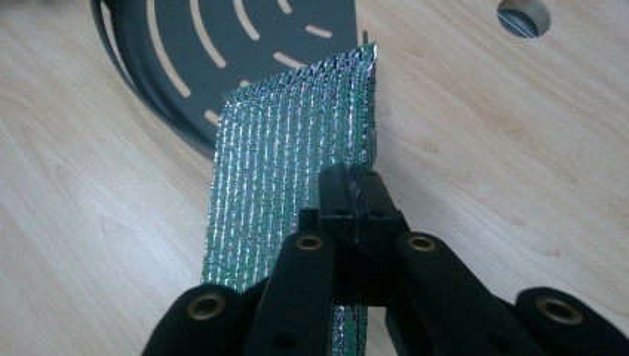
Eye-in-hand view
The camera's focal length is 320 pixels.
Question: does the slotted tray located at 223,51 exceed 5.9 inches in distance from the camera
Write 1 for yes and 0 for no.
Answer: 1

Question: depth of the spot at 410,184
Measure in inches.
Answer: Maybe 10.0 inches.

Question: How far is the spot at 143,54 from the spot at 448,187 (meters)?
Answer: 0.284 meters

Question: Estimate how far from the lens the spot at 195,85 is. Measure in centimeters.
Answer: Somewhere near 27.5 centimeters.

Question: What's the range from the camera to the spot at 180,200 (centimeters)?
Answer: It's roughly 24.9 centimeters from the lens.

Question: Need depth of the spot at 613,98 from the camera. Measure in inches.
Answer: Estimated at 11.0 inches.

